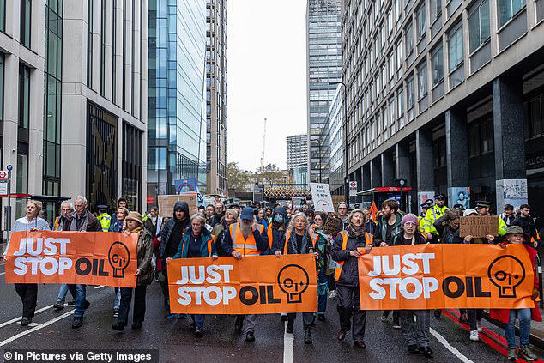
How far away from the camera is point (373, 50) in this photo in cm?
4556

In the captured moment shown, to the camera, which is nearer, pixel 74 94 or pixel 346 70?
pixel 74 94

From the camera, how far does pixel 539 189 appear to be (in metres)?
22.8

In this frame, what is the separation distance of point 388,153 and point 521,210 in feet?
101

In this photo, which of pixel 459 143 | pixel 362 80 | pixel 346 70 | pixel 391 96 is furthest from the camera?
pixel 346 70

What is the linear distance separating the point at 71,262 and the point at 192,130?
6262cm

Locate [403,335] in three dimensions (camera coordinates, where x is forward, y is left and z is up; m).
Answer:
(6.54, -1.80, -2.09)

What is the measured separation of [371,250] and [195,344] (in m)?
2.77

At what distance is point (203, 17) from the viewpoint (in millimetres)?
79062

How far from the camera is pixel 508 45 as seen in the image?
17.4 m

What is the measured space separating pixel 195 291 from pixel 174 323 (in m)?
0.98

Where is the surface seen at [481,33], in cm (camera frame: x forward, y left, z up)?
(1995, -872, 614)

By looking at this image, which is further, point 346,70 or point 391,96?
point 346,70

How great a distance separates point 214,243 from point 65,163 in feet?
89.4

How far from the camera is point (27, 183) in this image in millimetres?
26891

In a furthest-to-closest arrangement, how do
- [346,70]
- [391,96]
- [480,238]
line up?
[346,70] → [391,96] → [480,238]

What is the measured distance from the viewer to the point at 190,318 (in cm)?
827

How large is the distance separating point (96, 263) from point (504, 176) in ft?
49.6

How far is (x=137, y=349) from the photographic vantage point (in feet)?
20.5

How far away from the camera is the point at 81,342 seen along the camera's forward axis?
6.49m

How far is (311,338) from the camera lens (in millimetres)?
6953

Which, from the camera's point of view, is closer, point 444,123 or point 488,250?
point 488,250

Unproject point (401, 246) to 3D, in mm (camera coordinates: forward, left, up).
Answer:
(6695, -1814, -910)
